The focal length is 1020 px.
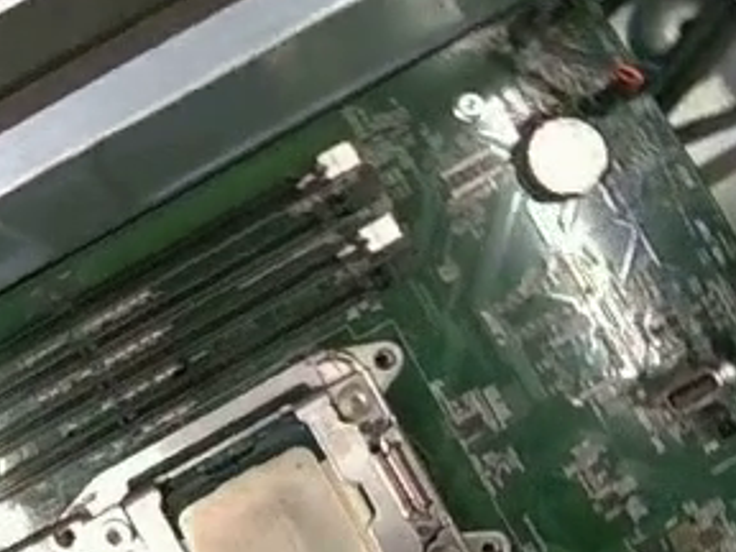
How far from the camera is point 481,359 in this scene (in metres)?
0.271

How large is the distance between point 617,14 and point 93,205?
16.1cm

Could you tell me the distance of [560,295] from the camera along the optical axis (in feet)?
0.902

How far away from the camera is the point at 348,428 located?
25.8 cm

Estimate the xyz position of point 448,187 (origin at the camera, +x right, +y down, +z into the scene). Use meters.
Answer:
(0.020, -0.023, 0.271)

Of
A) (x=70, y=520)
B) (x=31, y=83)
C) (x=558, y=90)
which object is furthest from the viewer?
(x=558, y=90)

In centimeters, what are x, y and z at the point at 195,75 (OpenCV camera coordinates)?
(-2.0, -2.3, 11.4)

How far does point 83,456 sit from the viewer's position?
0.822ft

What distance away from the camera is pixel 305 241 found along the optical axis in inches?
10.34

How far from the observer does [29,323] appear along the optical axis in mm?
251

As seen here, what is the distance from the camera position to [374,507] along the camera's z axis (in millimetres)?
257

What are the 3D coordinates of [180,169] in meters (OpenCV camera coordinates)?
(-0.045, -0.025, 0.240)

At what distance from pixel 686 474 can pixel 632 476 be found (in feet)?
0.046

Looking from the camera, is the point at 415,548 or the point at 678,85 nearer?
the point at 415,548

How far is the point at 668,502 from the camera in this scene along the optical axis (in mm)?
277

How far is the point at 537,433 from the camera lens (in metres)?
0.272

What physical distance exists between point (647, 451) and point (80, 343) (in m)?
0.148

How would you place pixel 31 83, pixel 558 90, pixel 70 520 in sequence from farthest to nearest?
pixel 558 90 → pixel 70 520 → pixel 31 83

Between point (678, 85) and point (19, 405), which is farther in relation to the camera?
point (678, 85)

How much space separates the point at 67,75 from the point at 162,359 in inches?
5.98

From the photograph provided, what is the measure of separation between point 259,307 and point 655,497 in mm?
113

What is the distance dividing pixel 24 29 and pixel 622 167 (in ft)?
0.650

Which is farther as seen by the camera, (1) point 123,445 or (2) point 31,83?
(1) point 123,445
